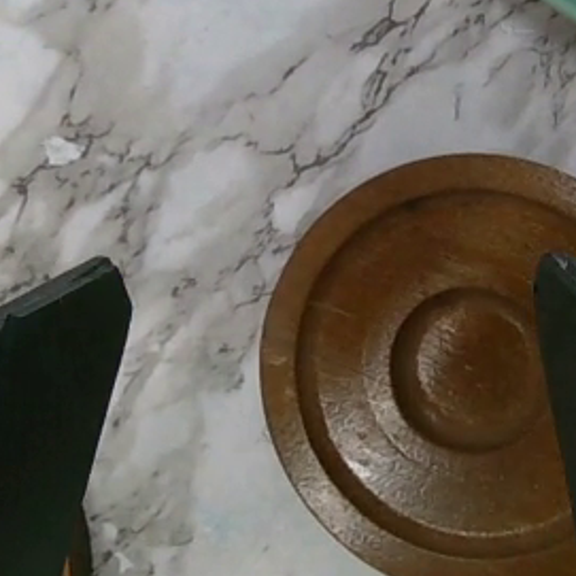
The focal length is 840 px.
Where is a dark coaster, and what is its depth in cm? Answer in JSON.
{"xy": [411, 426], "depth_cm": 21.1}
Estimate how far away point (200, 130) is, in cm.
23.6
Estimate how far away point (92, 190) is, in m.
0.24
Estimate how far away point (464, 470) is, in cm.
20.8
